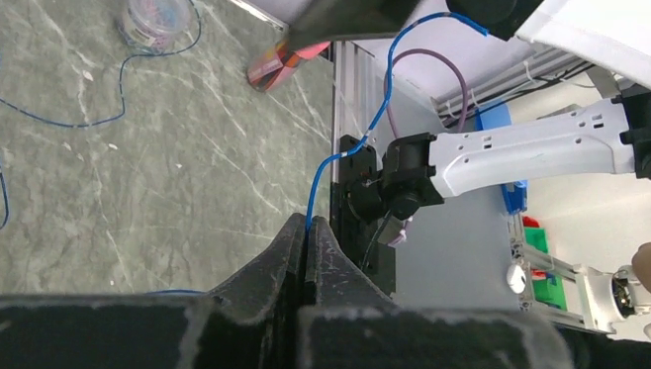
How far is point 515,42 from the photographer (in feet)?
2.358

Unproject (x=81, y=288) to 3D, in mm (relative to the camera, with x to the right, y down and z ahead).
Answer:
(-206, 88, 361)

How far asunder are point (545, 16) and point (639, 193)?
234.8 cm

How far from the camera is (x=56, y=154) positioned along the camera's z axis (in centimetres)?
37.8

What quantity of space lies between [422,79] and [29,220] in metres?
0.674

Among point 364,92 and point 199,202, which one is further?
point 364,92

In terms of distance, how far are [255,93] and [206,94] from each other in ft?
0.238

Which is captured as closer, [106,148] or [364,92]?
[106,148]

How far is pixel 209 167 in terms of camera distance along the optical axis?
0.477 m

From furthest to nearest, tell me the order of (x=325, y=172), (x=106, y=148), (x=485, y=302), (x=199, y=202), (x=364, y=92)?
(x=485, y=302)
(x=364, y=92)
(x=325, y=172)
(x=199, y=202)
(x=106, y=148)

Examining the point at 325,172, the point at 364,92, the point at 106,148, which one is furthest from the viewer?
the point at 364,92

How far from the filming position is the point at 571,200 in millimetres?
2264

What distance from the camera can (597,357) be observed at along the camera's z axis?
0.981 metres

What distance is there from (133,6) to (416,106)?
1.755 feet

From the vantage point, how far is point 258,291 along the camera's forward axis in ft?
0.271

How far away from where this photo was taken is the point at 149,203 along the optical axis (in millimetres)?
421

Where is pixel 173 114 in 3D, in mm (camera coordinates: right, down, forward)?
(-166, -77, 467)

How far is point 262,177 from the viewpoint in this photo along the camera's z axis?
522 mm

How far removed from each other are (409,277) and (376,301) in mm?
595

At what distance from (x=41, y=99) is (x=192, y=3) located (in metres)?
0.228

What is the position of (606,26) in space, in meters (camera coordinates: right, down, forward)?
(0.198, -0.111, 0.294)

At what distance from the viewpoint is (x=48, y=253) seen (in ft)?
1.158
